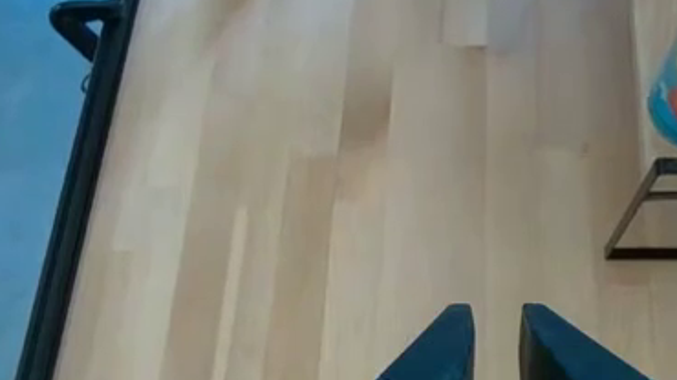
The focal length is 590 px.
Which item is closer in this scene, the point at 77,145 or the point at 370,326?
the point at 370,326

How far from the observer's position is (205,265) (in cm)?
56.9

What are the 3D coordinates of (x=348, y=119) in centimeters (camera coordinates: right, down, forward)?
(1.2, -6.8, 59.4)

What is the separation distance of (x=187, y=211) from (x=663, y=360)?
449 mm

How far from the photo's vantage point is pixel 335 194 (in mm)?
567

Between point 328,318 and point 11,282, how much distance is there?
132.0cm

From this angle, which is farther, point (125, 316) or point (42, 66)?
point (42, 66)

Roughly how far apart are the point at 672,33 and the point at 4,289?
1617 mm

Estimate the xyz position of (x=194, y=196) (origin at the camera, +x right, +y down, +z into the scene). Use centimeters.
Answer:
(-13.4, 0.7, 60.0)

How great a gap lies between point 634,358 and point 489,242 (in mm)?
157

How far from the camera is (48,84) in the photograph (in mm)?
1809

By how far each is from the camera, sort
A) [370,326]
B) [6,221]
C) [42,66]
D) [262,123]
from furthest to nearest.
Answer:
[42,66]
[6,221]
[262,123]
[370,326]

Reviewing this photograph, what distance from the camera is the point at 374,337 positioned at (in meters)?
0.51

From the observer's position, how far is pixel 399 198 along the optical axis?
21.66 inches

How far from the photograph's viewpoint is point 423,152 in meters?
0.56

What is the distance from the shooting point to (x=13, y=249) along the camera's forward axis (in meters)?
1.62

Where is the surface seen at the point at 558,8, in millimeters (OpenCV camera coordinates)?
(226, -187, 590)

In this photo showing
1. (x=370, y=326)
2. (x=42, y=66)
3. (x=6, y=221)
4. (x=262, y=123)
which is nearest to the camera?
(x=370, y=326)

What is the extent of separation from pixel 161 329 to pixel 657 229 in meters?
0.45

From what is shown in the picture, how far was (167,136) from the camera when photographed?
634 millimetres

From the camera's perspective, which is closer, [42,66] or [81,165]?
[81,165]

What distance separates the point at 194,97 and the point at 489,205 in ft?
1.06

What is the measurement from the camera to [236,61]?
0.65 m
